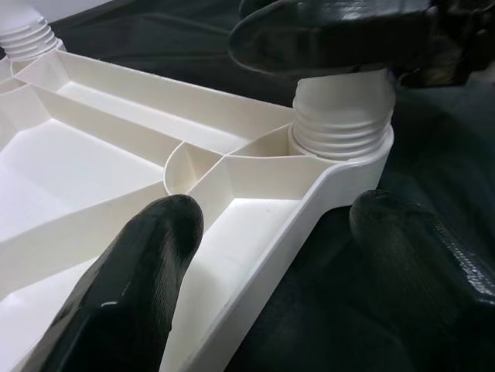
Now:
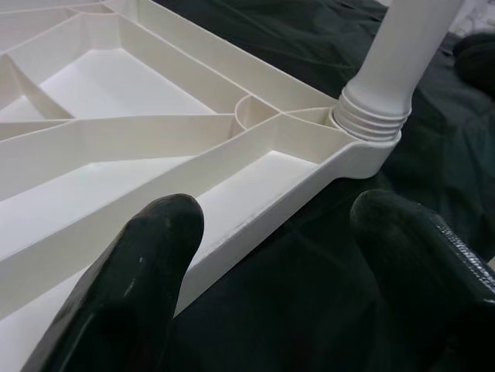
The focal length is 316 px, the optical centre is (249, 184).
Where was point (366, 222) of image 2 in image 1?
on the gripper
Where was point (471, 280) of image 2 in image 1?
on the gripper
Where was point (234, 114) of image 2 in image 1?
[168, 175]
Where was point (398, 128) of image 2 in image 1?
moved
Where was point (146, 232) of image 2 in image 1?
on the gripper
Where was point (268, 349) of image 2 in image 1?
out of view
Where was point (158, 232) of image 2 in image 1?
on the gripper
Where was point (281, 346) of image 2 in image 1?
out of view
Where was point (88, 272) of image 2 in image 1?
on the gripper
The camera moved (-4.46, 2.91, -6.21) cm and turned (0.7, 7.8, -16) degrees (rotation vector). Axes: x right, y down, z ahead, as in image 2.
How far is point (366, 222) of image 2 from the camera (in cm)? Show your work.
Same point in image 1: it moves with the camera, so can't triangulate
Estimated depth ≈ 9.0 cm
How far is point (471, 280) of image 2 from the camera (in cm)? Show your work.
Same point in image 1: it moves with the camera, so can't triangulate
Estimated depth ≈ 5.8 cm
